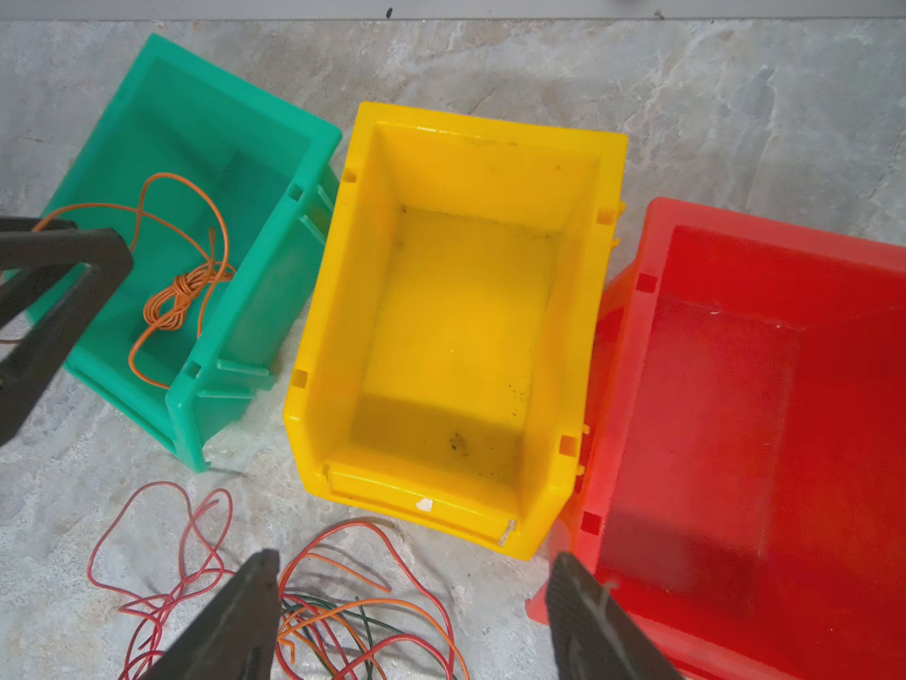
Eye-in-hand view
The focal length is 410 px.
fingertip-to-red bin at pixel (790,266) lateral offset = right: 15.7 centimetres
required lateral move for the yellow bin at pixel (474,159) = right
the red bin at pixel (790,266) forward distance from tips along the gripper's pointing direction = 10.2 centimetres
forward end effector travel left to the yellow bin at pixel (474,159) = 15.1 centimetres
